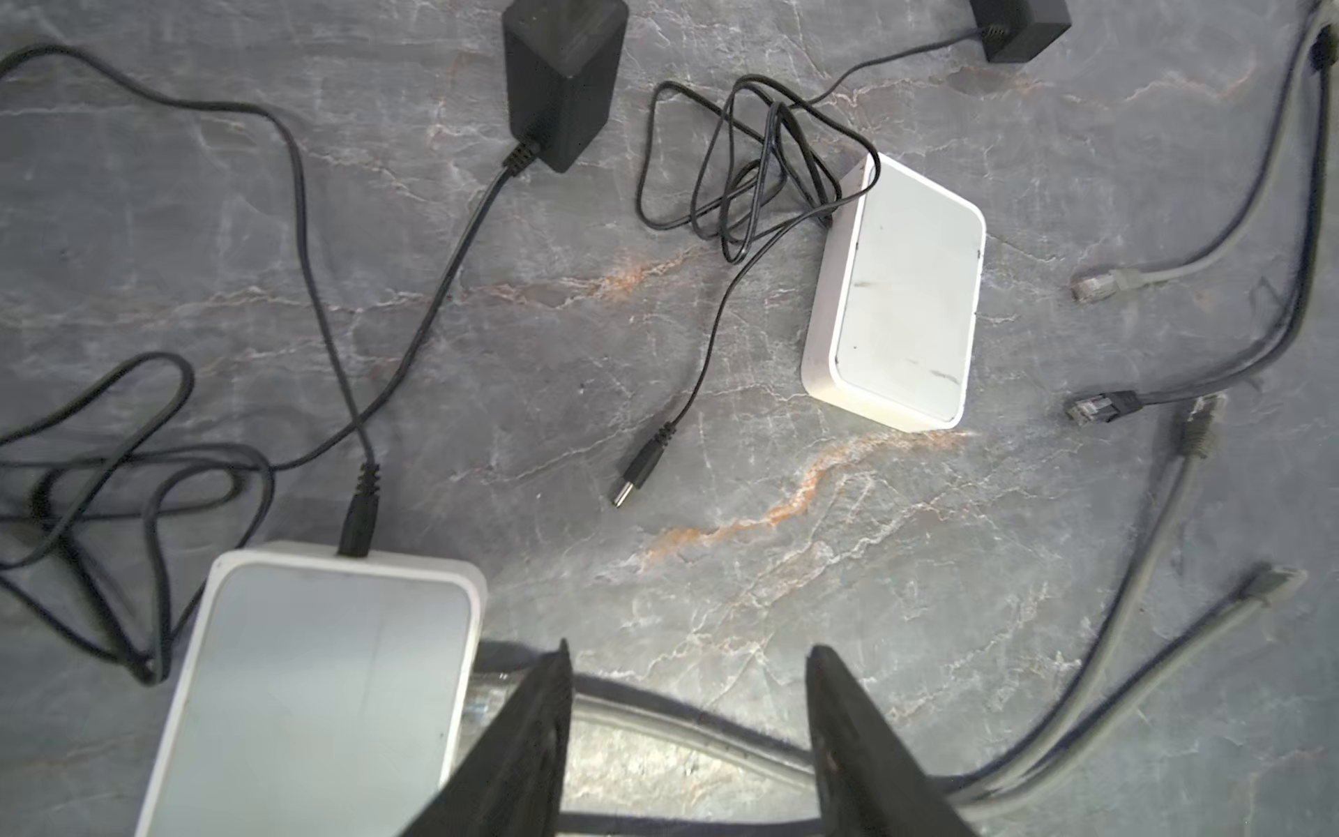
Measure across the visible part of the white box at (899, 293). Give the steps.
Real size ~ 7.4 cm
Edge pixels: (819, 277), (976, 309)
Size in the image = sqrt((976 - 819)**2 + (309 - 277)**2) = 160 px
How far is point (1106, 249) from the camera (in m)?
0.28
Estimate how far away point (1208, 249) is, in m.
0.31
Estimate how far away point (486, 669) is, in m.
0.16
